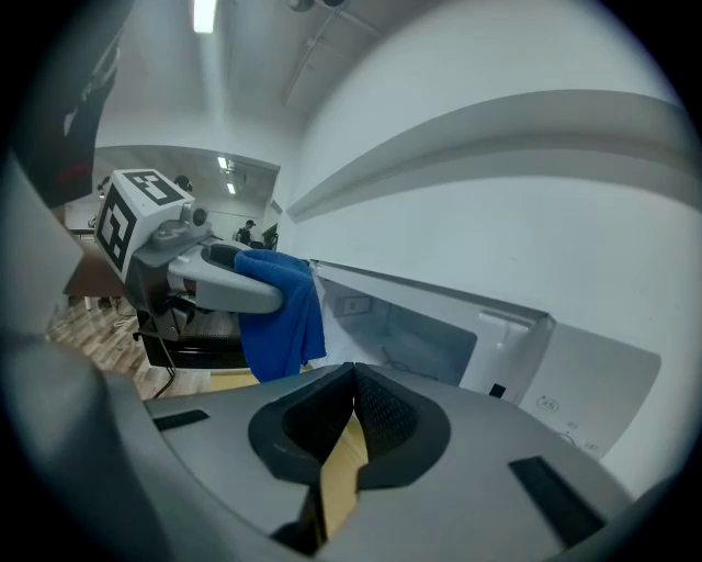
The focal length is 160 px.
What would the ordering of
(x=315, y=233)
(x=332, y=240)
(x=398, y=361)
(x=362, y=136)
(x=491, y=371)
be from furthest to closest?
(x=315, y=233)
(x=332, y=240)
(x=362, y=136)
(x=398, y=361)
(x=491, y=371)

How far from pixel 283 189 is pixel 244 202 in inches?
132.46

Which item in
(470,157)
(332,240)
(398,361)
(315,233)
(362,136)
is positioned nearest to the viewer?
(398,361)

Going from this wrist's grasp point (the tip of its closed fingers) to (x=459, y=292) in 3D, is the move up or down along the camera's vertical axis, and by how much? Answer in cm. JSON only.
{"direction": "up", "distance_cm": 4.3}

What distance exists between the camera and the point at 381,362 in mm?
339

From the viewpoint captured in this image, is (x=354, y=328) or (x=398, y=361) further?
(x=354, y=328)

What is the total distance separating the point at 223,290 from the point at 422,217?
2.182ft

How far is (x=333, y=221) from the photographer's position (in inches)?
47.92

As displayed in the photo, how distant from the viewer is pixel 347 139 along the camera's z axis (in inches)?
31.95

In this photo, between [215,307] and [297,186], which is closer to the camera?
[215,307]

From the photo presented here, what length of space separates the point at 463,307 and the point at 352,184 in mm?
1125

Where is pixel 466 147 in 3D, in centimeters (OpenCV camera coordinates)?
(40.6, -47.8, 42.6)

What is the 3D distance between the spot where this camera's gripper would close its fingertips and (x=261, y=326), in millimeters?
93

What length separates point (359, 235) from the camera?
0.94 metres

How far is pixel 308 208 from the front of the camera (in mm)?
1745

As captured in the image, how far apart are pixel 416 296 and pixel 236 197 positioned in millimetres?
5897

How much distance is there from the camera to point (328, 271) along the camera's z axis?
28.4 cm

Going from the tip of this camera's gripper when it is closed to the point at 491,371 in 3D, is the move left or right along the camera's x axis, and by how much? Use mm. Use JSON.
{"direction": "right", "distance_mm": 116}

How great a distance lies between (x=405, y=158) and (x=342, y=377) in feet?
2.81

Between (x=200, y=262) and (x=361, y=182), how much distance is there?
104.5cm

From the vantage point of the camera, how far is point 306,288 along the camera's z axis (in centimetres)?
14.0

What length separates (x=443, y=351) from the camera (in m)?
0.38

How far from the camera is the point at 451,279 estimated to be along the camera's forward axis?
500mm

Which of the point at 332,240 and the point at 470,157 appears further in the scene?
the point at 332,240

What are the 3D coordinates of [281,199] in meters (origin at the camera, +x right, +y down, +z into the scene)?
(-1.019, -1.155, 2.091)

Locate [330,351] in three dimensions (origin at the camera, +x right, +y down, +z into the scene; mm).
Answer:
(-53, 166, 368)

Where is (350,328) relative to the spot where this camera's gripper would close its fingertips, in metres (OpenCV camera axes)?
(-0.001, 0.077, 0.333)
